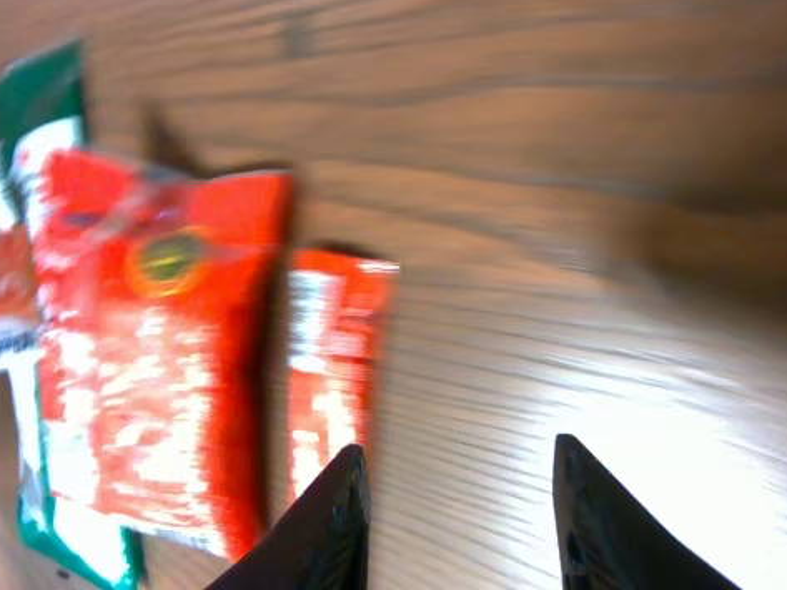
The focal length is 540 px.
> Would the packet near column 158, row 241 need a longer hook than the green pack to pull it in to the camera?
No
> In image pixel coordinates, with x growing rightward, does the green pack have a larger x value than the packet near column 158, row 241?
No
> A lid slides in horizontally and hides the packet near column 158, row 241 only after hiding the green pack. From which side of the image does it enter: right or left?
Left
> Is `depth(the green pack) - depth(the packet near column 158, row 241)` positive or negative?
Positive
